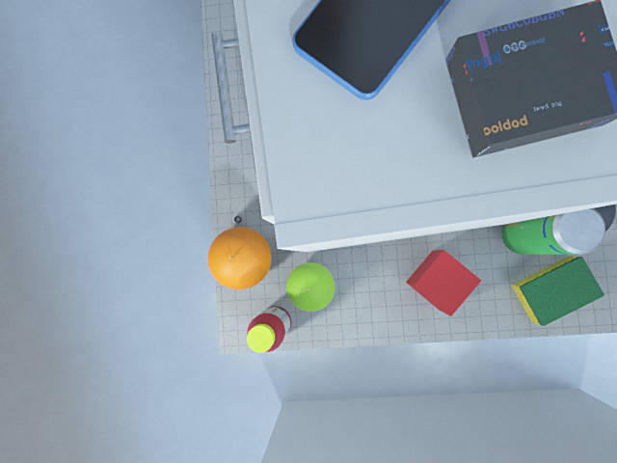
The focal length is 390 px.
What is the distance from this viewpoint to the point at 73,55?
1251 millimetres

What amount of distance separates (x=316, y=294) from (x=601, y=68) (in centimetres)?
35.5

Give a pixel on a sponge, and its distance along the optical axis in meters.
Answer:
(557, 290), 0.499 meters

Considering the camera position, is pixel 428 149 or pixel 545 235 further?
pixel 545 235

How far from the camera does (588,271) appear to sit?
1.633 feet

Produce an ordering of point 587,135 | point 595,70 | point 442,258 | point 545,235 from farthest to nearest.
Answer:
point 442,258 > point 545,235 > point 587,135 > point 595,70

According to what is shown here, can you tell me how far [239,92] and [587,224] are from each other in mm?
474

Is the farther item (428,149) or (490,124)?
(428,149)

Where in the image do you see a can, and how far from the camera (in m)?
[556,233], 0.404 m

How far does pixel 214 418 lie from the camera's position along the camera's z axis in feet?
3.764

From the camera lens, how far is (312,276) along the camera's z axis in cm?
49.4

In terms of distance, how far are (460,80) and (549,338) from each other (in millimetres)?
1099

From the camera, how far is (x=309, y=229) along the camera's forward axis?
0.269 meters

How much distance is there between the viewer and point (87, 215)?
1214mm

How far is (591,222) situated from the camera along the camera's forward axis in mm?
400

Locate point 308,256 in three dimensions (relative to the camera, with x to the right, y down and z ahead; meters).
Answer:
(0.001, 0.035, 0.553)

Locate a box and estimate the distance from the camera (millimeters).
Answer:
[535,78], 235 millimeters

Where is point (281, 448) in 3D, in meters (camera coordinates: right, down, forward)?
(-0.061, 0.482, 0.860)

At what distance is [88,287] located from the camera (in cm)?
120.0

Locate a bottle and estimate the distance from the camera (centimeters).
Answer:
[268,329], 43.9 centimeters

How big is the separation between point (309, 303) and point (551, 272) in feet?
1.039
